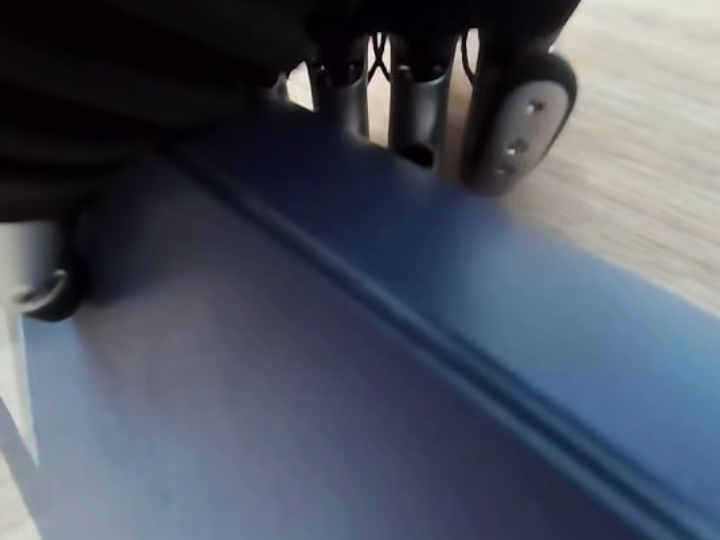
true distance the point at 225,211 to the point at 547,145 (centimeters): 7.6
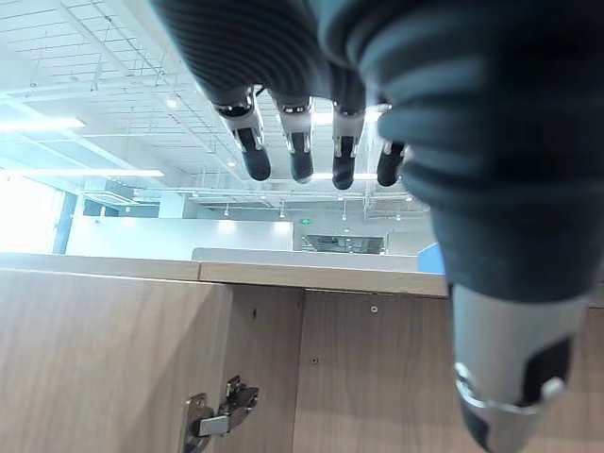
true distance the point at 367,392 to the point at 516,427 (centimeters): 42.3
